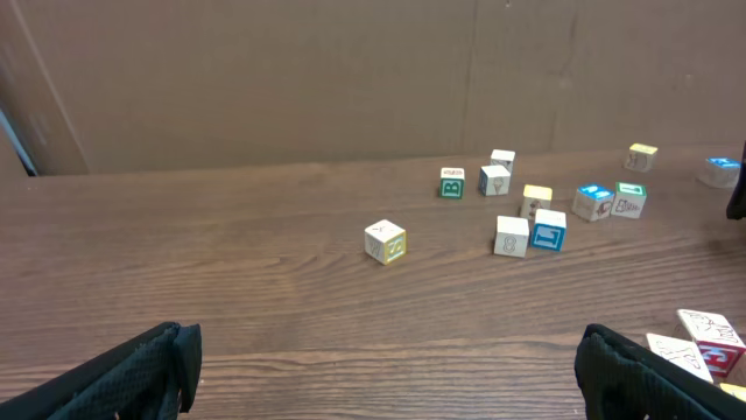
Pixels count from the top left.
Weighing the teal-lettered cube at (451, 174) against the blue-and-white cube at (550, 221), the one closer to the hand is the blue-and-white cube.
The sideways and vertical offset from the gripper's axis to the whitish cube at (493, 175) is 0.152 m to the right and 0.100 m down.
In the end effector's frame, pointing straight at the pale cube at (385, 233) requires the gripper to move down.
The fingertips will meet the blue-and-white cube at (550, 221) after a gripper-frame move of 0.179 m to the right, 0.106 m down and 0.270 m forward.
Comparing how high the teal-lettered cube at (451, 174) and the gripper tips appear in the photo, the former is higher.
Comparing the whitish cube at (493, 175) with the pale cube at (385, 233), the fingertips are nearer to the pale cube.
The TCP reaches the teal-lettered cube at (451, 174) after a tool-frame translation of 0.099 m to the right, 0.101 m down and 0.389 m forward.
